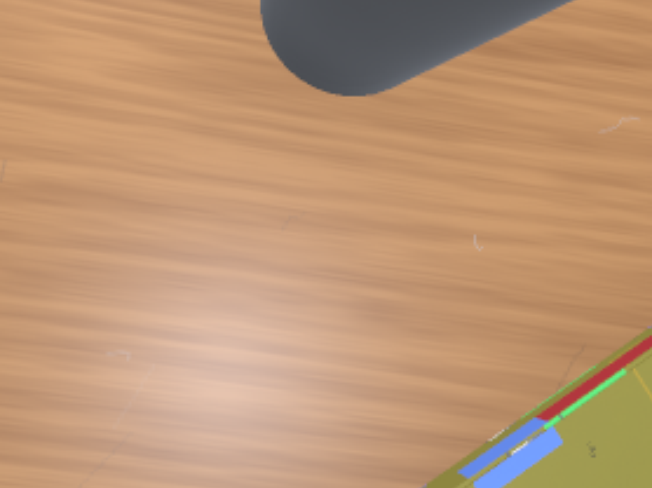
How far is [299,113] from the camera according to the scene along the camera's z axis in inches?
8.63

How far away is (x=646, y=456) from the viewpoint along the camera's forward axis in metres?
0.217

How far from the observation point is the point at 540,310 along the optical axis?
0.752 ft

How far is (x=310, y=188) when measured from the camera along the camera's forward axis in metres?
0.219

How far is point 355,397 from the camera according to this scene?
21.8 centimetres

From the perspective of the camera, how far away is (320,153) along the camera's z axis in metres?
0.220

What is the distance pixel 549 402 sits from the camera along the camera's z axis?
0.225 meters

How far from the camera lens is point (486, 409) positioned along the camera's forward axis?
22.4 cm
